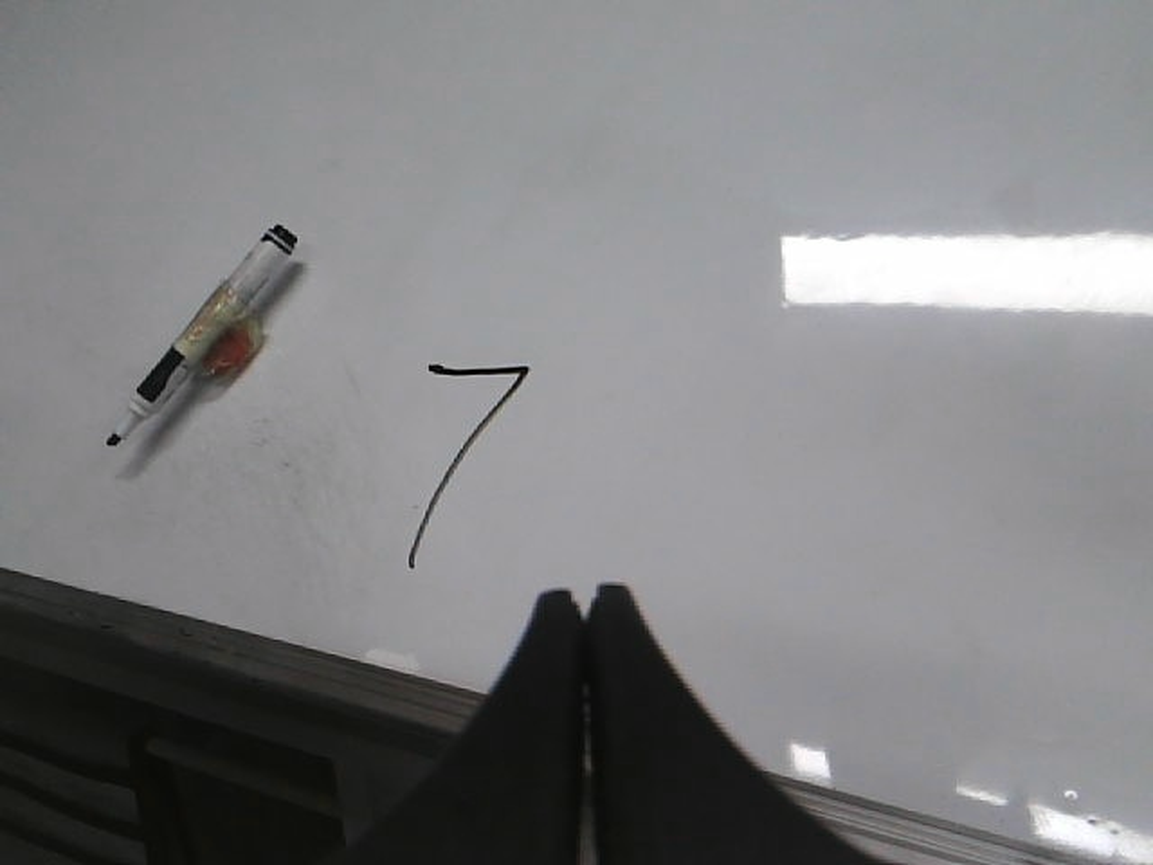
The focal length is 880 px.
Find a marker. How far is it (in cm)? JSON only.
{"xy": [222, 310], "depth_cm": 44.1}
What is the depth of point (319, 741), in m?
0.41
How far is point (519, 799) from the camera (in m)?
0.07
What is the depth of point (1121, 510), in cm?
30.1
